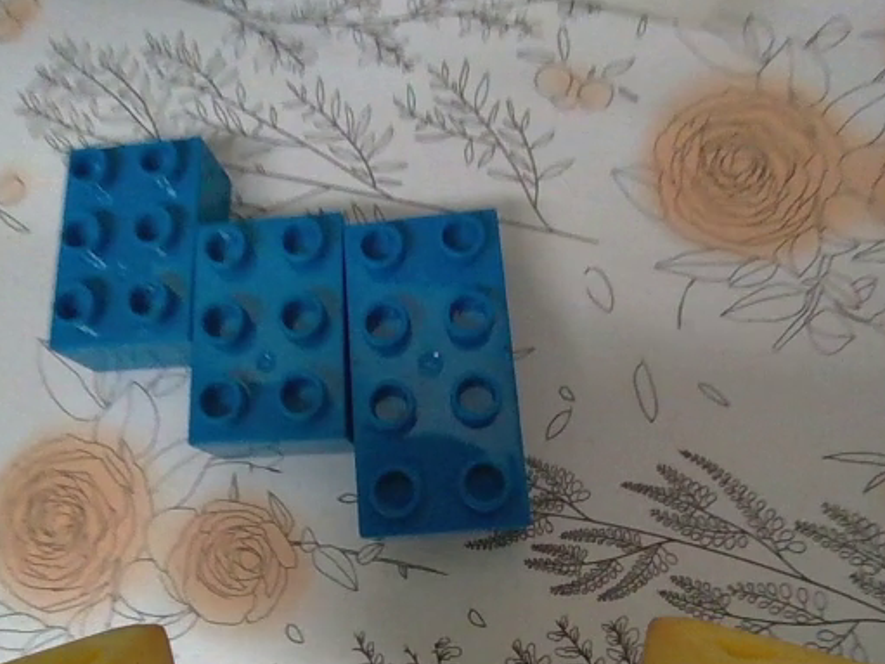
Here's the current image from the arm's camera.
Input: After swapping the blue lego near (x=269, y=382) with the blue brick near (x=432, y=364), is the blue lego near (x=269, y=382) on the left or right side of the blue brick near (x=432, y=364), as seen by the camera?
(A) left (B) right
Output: (B) right
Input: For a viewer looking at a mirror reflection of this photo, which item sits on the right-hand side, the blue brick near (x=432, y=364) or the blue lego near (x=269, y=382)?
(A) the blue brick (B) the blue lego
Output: (B) the blue lego
